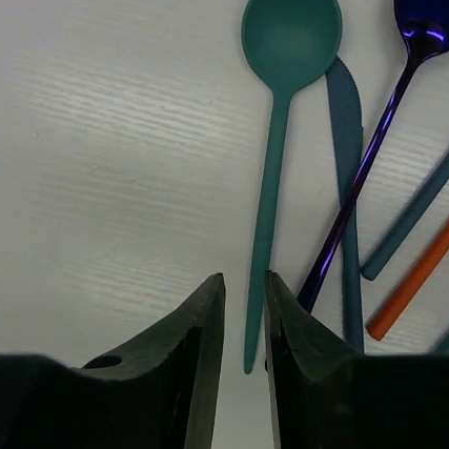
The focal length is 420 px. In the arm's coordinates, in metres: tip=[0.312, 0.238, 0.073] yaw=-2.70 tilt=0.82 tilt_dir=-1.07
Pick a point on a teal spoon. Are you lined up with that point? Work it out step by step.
Teal spoon: at (292, 25)
Going straight down, the gripper lands at: (253, 265)
Error right in the image ~ 0.019 m
Error up in the image ~ 0.102 m
Image right, in the arm's axes = (cos(yaw), sin(yaw)) = (cos(-2.70), sin(-2.70)) = (-0.904, -0.427)
Image up, in the arm's axes = (-sin(yaw), cos(yaw)) = (0.427, -0.904)
Move = error right * image right + error up * image up = 0.019 * (-0.904, -0.427) + 0.102 * (0.427, -0.904) = (0.026, -0.100) m
Target = tip + move = (0.312, 0.238) + (0.026, -0.100) = (0.338, 0.138) m
Length of the move = sqrt(0.026**2 + (-0.100)**2) = 0.103 m
Lined up (within 0.02 m)? 0.103 >= 0.02, so no
